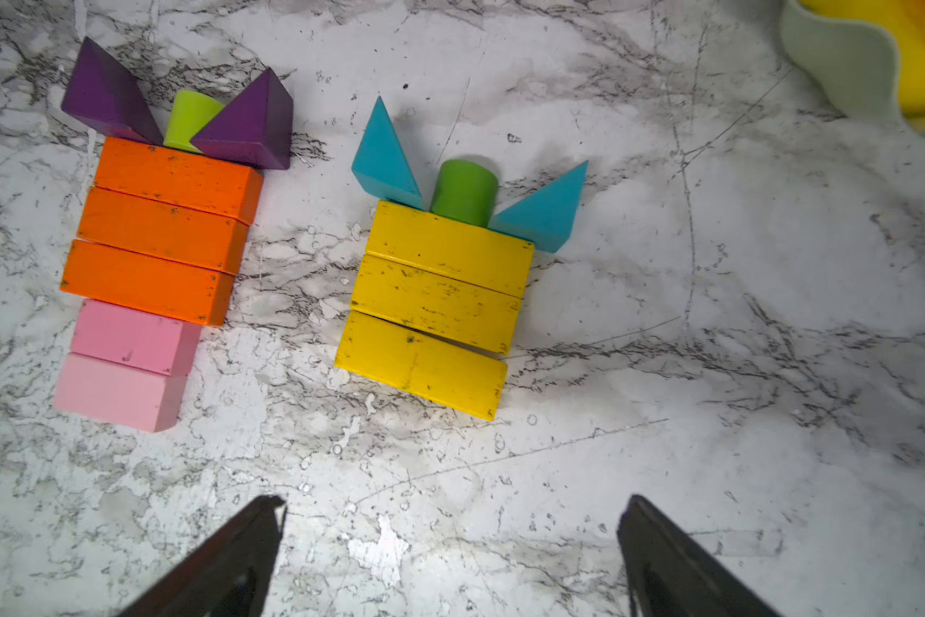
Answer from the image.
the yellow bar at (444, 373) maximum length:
3.5 inches
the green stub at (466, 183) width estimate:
1.4 inches
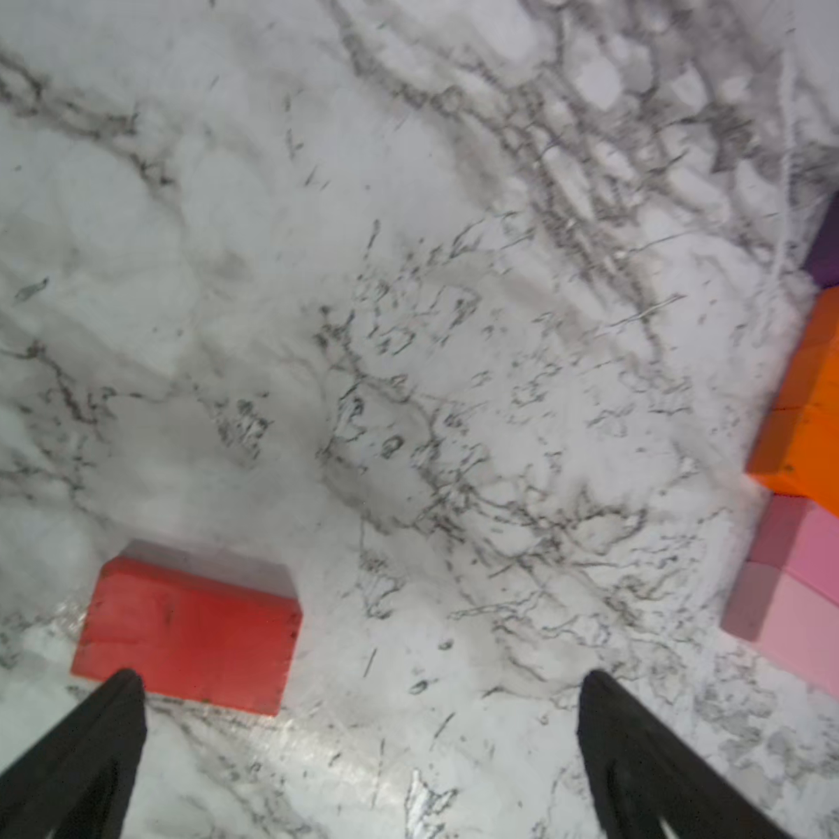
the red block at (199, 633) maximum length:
2.3 inches
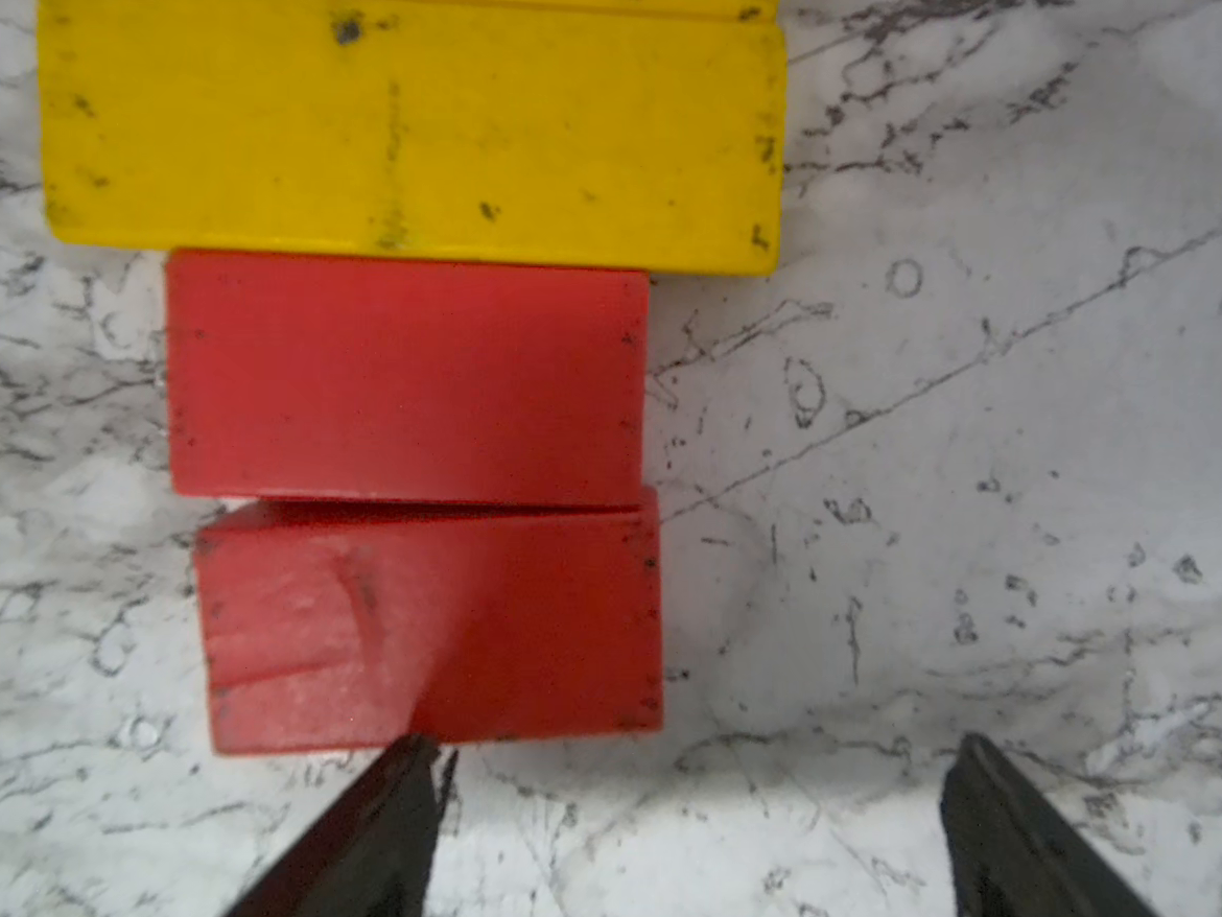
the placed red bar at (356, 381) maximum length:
2.3 inches
